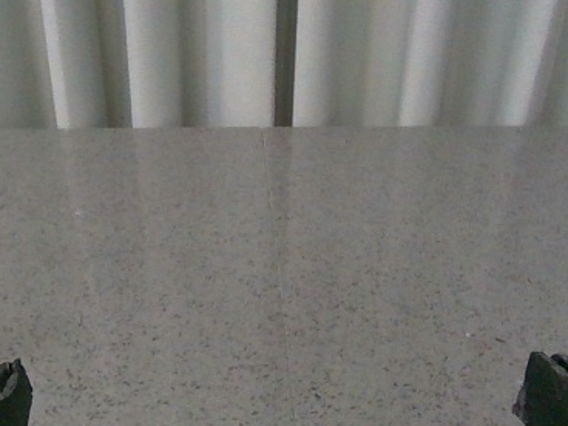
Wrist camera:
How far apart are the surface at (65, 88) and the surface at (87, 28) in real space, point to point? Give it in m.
approximately 0.068 m
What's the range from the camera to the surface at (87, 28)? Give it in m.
approximately 0.645 m
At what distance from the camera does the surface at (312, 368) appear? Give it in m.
approximately 0.342 m
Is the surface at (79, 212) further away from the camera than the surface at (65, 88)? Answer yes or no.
no
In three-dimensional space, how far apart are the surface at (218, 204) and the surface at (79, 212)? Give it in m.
approximately 0.115 m
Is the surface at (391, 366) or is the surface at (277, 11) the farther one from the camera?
the surface at (277, 11)
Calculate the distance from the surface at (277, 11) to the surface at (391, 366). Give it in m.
approximately 0.427 m
